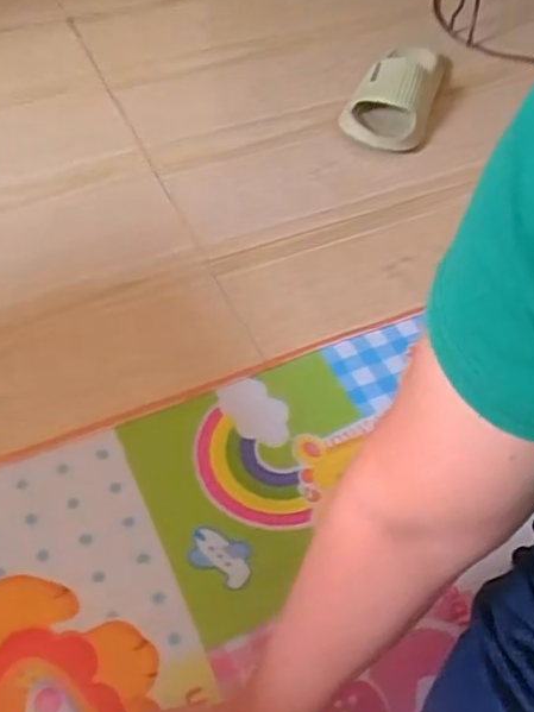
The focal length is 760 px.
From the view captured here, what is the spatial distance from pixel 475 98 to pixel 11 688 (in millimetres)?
960

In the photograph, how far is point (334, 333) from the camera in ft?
2.600

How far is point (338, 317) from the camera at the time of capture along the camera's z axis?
809 mm

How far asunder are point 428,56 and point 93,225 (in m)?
0.564

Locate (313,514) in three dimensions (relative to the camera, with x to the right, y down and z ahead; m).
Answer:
(0.041, 0.138, 0.655)

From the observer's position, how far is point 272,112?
1.060m

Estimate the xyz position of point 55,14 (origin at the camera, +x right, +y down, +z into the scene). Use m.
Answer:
(-0.332, -0.538, 1.228)

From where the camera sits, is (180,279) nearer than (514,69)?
Yes

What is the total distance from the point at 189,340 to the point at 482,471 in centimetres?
49.2

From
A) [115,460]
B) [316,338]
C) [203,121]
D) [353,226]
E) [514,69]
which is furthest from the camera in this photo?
[514,69]

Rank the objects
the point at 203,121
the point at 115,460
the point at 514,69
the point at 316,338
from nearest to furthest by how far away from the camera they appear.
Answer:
1. the point at 115,460
2. the point at 316,338
3. the point at 203,121
4. the point at 514,69

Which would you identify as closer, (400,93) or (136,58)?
(400,93)

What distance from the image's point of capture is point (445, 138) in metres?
1.015

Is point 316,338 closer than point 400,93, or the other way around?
point 316,338

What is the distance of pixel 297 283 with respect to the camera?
84.7 centimetres

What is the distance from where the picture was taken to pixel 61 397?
0.733 m

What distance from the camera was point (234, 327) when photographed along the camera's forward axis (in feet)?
2.624

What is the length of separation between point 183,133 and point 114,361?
0.401 m

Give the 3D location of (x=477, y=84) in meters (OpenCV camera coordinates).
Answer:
(0.317, -0.408, 1.133)

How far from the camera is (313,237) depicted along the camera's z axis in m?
0.898

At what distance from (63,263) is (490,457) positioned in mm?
630

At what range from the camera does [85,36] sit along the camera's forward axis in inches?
46.93

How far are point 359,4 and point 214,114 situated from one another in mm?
398
